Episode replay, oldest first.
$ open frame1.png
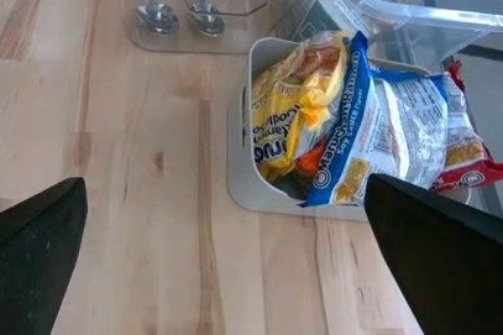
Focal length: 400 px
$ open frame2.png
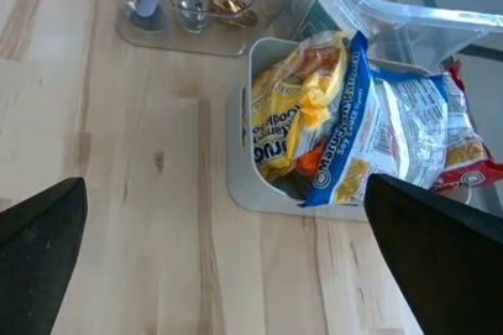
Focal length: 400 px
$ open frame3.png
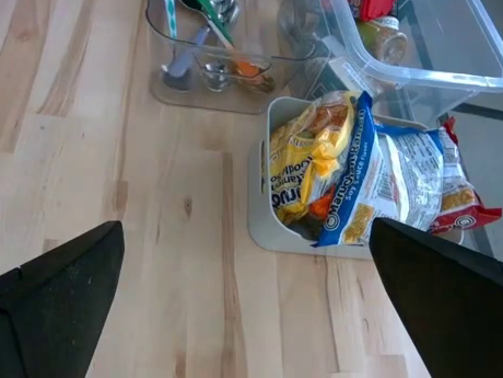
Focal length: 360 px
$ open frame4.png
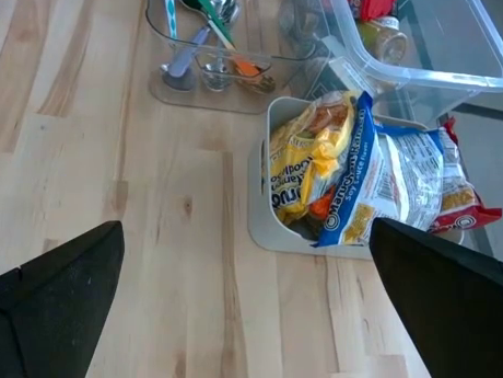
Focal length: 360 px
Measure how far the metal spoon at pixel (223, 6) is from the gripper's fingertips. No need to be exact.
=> 17 inches
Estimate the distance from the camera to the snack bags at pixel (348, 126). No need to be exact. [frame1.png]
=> 12 inches
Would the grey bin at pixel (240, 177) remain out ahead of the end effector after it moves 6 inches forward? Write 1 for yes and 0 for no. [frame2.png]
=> 1
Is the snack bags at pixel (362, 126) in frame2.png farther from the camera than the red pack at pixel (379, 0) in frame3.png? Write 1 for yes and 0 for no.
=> 0
